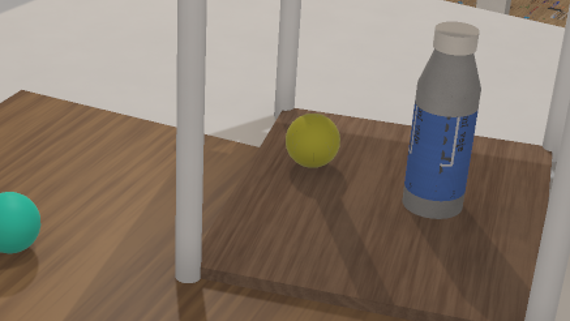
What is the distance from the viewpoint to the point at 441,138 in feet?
2.530

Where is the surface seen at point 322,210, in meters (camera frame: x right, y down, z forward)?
(0.028, 0.037, 0.802)

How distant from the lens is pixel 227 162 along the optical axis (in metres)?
0.880

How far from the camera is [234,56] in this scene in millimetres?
1080

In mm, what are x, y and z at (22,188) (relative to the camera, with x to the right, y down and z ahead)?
(-202, 22, 824)

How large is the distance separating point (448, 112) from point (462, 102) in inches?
0.47

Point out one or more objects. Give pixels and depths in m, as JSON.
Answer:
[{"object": "ball", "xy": [312, 140], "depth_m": 0.834}, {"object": "bottle", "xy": [444, 124], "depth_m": 0.766}]

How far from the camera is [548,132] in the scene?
0.904m

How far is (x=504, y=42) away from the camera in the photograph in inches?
45.26

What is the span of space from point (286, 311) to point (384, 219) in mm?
128

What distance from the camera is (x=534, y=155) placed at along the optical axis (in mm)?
900

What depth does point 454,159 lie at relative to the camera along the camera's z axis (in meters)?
0.780

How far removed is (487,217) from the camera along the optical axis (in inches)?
31.80
